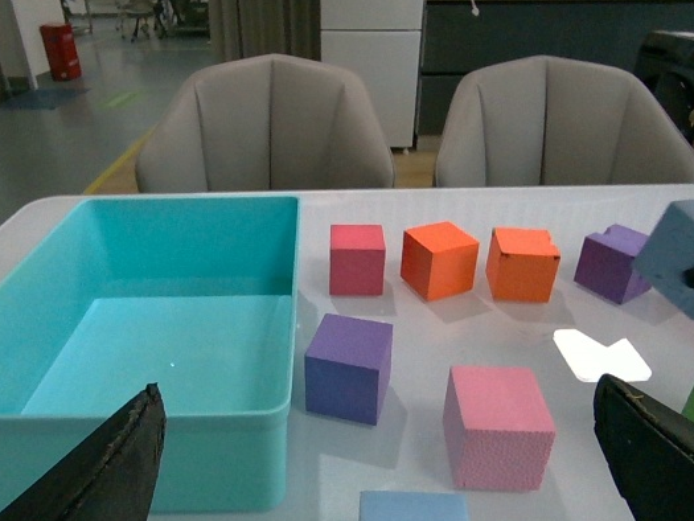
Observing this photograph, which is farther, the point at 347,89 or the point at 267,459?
the point at 347,89

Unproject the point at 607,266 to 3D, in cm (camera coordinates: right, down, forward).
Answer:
(27.8, 0.7, 57.9)

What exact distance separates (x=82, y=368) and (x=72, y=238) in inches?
5.30

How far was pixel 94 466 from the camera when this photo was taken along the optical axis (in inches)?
2.91

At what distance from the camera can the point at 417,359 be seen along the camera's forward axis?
0.50 metres

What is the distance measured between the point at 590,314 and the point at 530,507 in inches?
10.50

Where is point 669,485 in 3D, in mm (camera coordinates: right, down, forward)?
(50, 35, 83)

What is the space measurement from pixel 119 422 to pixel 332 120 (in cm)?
96.7

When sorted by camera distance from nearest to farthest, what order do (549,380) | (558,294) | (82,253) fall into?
(549,380), (82,253), (558,294)

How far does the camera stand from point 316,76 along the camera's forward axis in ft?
3.39

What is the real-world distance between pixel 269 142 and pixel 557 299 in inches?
26.15

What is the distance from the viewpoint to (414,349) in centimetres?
51.2

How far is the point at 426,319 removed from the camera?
557 millimetres

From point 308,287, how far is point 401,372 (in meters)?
0.17

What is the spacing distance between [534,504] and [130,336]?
390mm

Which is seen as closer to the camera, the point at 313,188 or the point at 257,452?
the point at 257,452

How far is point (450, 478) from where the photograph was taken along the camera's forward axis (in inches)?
15.08

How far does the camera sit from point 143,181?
961 mm

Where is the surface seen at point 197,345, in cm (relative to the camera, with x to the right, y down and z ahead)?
(-14.6, 8.3, 50.8)

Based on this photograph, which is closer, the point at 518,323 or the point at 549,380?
the point at 549,380

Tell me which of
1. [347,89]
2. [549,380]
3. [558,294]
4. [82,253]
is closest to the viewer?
[549,380]

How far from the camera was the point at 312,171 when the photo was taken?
1.03m

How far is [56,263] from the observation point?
0.49m
